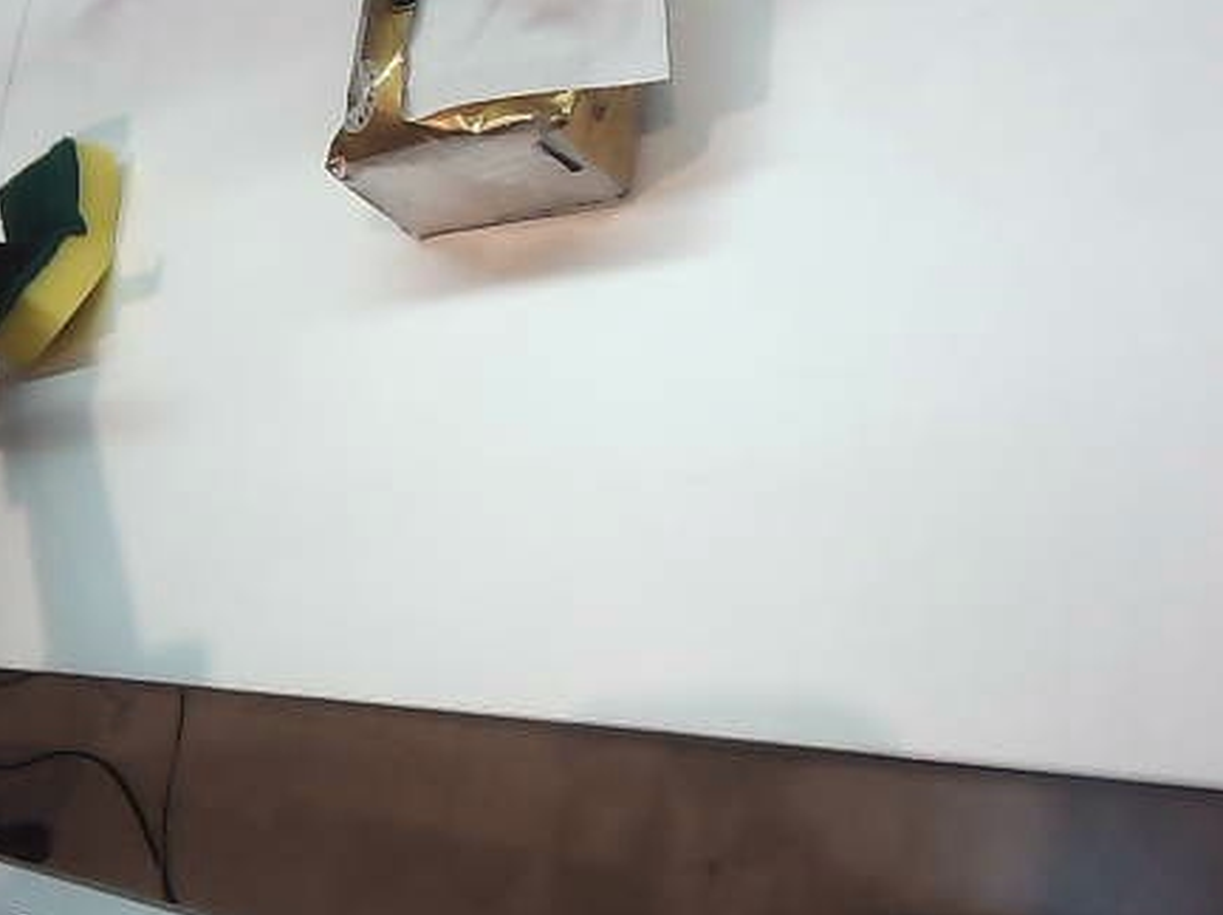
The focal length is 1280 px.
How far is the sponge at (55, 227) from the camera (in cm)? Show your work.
Physical span ≈ 11.4 cm
Edges: (33, 366), (70, 140)
Apparent span = sqrt((70 - 33)^2 + (366 - 140)^2) = 229 px
Distance from the camera = focal length * physical span / apparent span = 1280 * 11.4 / 229 = 63.7 cm
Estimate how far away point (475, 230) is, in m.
0.48
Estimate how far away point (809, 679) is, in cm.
35.0
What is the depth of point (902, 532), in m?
0.34
